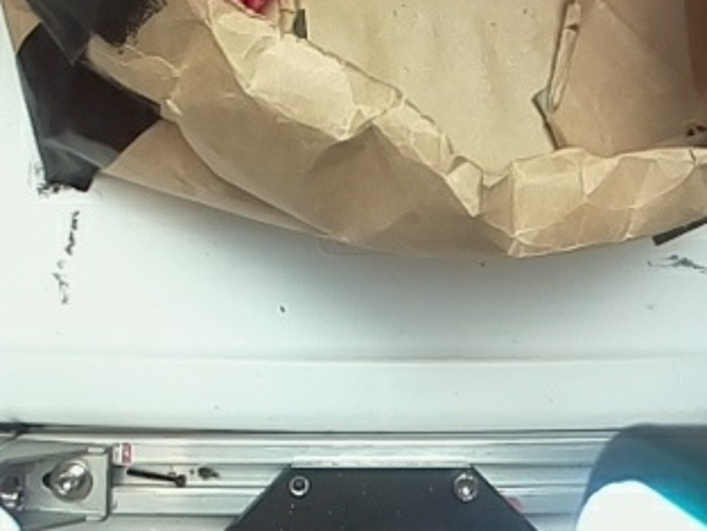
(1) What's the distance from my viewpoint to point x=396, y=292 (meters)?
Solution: 0.287m
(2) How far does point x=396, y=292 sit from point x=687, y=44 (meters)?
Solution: 0.151m
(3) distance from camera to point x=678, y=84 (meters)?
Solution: 0.297m
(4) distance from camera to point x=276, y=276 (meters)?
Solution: 0.283m
